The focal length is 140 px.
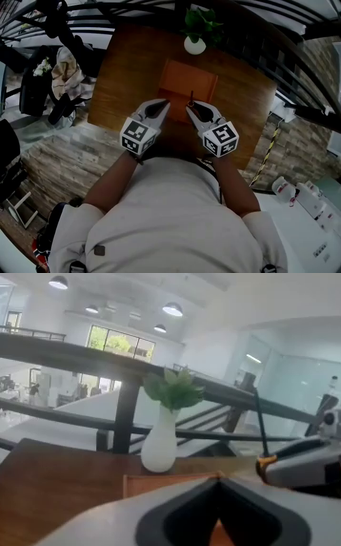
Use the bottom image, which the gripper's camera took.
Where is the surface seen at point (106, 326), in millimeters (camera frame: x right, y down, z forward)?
(-2958, -3505, 5905)

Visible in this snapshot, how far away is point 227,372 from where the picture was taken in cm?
327.0

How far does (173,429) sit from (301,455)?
330mm

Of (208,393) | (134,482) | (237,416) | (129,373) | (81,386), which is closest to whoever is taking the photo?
(134,482)

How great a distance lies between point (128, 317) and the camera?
565.7cm

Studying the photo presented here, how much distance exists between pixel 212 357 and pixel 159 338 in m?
3.410

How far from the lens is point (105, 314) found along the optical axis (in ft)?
18.335

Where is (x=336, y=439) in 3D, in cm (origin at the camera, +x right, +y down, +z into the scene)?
(18.7, 3.8, 9.4)

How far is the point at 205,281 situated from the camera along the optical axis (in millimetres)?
3297

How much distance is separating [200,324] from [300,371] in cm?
373.6

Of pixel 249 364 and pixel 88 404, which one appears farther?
pixel 249 364

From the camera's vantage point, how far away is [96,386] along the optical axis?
7.286 meters

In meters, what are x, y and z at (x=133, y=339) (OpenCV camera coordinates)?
(-1.728, -3.056, 6.219)

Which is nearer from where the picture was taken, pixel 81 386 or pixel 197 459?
pixel 197 459

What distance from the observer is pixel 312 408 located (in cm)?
232.4

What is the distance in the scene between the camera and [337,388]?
1756 mm

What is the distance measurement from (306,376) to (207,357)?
9.627ft

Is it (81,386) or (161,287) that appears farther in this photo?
(81,386)

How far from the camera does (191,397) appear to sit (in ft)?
1.184

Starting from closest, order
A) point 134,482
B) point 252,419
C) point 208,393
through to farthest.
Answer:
1. point 134,482
2. point 208,393
3. point 252,419

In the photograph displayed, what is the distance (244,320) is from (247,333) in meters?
0.740

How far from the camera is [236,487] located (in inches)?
3.34

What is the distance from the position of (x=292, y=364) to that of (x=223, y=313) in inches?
96.55
